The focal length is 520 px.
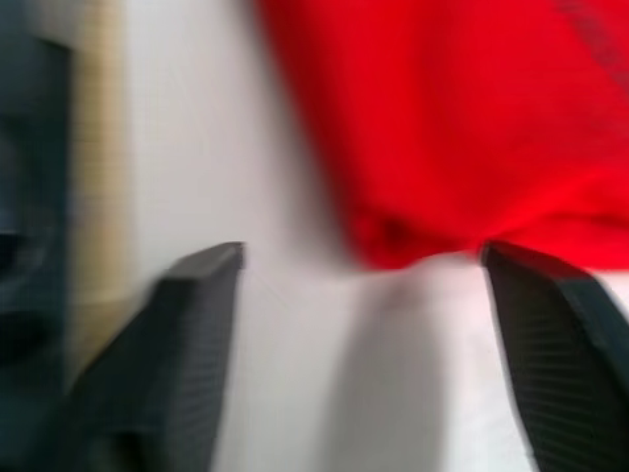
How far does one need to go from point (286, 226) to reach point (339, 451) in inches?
1.77

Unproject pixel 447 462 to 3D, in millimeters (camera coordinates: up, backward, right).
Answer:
(-44, -103, 26)

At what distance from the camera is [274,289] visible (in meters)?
0.105

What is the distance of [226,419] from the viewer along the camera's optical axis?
0.301 ft

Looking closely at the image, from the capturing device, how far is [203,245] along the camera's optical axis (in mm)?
102

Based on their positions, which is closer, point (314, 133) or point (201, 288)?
point (201, 288)

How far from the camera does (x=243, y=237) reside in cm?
10.6

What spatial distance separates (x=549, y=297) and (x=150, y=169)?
0.253 ft

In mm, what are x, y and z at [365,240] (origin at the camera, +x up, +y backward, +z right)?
(-1, -108, 11)

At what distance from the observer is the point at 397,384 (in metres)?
0.106

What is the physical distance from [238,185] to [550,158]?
0.075 m

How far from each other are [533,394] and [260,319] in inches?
1.97

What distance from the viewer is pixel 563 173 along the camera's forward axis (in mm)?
120

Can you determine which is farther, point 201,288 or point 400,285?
point 400,285

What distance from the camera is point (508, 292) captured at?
9.2 centimetres

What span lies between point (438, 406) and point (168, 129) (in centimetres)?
8.0

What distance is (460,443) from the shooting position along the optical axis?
0.345ft

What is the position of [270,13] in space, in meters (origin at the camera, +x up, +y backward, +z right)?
(0.056, -0.128, -0.011)

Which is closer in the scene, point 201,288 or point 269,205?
point 201,288

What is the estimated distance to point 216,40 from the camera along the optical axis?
0.120 metres

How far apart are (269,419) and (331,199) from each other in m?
0.045
